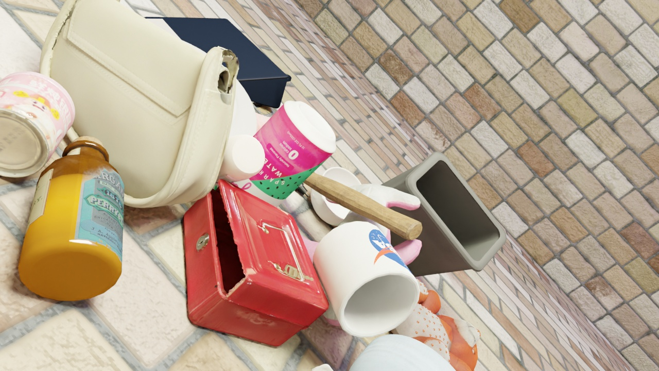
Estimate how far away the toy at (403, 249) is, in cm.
68.8
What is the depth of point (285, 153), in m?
0.575
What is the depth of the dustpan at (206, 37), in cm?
90.4
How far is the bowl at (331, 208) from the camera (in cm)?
84.0
